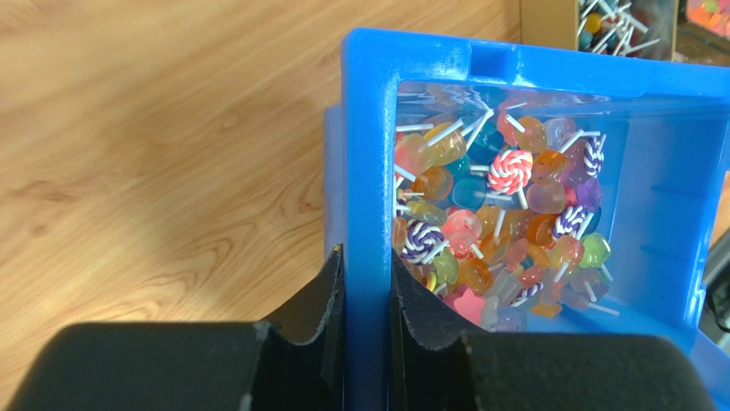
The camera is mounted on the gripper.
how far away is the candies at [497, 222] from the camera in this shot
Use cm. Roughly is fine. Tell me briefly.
The range from the camera to the candies at [497, 222] is 22 cm.
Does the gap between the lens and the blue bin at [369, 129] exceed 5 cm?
yes
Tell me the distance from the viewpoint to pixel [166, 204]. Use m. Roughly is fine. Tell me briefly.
Seen from the camera, pixel [166, 204] lies at a depth of 0.22 m.
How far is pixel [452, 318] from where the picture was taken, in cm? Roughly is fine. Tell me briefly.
The distance from the camera to pixel [452, 318] is 8 cm.
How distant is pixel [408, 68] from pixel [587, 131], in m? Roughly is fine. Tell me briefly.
The 3D distance between pixel [587, 131] and pixel [408, 68] comes to 0.18 m.
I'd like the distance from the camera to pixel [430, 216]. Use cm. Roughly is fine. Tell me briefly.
The estimated depth of pixel [430, 216] from the camera is 21 cm.
